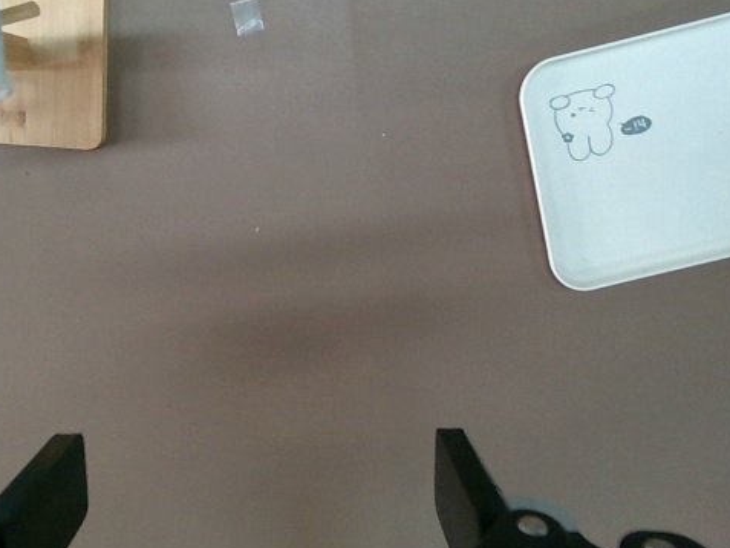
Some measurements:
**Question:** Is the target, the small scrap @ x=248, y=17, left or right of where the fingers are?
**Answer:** left

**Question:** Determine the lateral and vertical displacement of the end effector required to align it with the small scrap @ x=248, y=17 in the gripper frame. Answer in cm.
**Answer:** 3.8 cm to the left; 21.1 cm up

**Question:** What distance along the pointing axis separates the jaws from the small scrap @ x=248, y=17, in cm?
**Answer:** 38.6 cm

